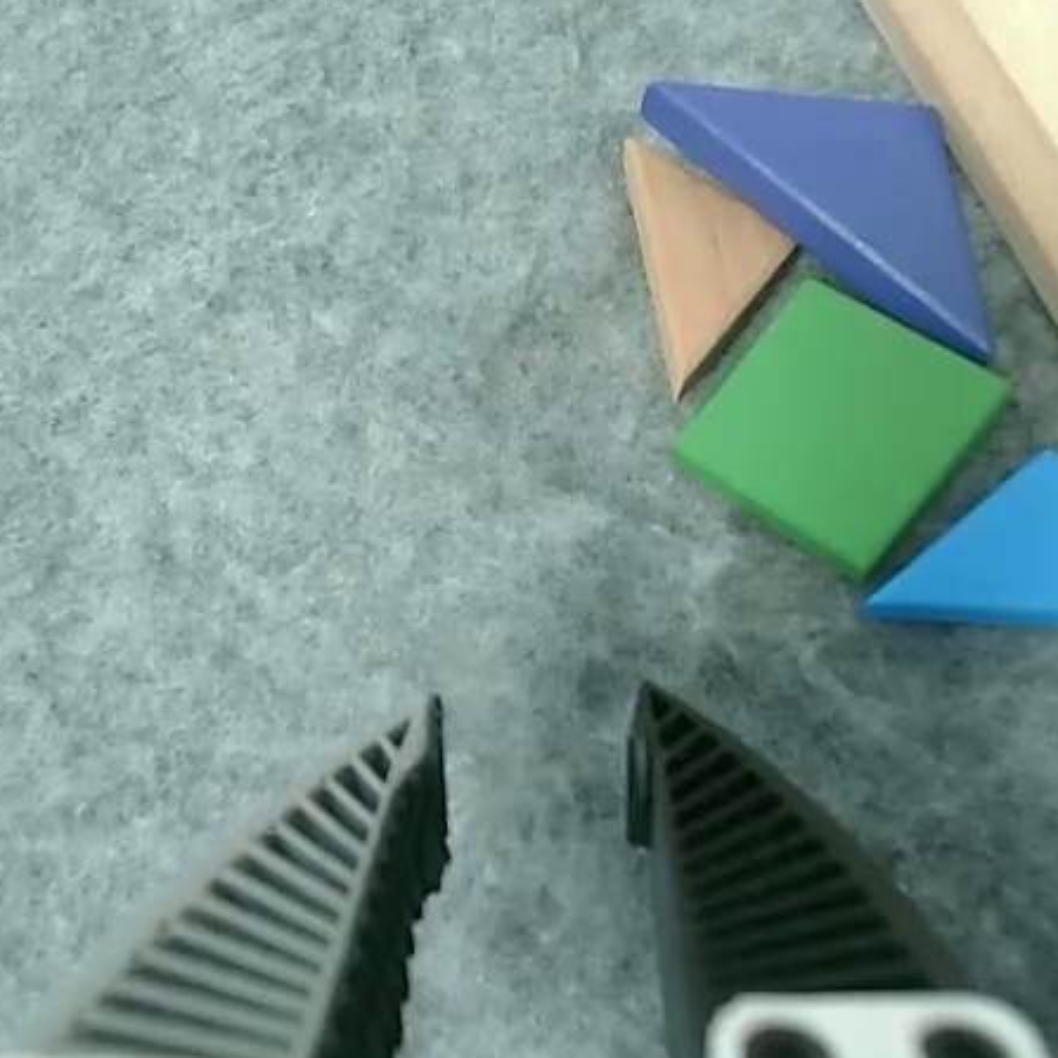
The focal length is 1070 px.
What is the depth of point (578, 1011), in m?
0.15
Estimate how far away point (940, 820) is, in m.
0.14
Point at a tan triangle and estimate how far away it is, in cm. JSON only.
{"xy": [701, 249], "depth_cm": 16.5}
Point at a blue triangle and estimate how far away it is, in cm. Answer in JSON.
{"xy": [1052, 557], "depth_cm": 13.6}
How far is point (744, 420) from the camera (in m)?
0.15
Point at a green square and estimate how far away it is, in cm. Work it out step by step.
Pixel: (841, 424)
Edge pixels: (746, 353), (941, 492)
Span in pixels = sqrt((941 - 746)**2 + (492 - 353)**2) = 239 px
Real span ~ 3.3 cm
Distance from the camera = focal length * real span / span in pixels = 1070 * 3.3 / 239 = 14.8 cm
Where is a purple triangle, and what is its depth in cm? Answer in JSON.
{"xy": [836, 185], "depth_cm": 15.7}
